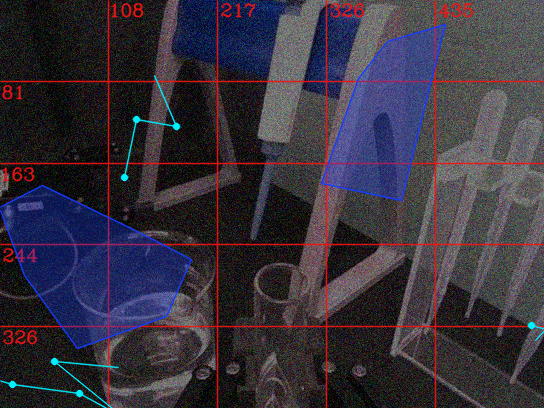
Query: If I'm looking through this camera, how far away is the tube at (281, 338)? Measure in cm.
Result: 13.7 cm.
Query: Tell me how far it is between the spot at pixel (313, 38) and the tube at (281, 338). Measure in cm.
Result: 27.5 cm.
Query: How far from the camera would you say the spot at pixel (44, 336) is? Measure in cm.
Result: 38.1 cm.
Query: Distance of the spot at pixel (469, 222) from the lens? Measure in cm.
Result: 76.4 cm.
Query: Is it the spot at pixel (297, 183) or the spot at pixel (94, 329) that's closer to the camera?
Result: The spot at pixel (94, 329).
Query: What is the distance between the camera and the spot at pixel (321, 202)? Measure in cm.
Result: 36.1 cm.
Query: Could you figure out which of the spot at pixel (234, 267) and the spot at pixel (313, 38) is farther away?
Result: The spot at pixel (234, 267).
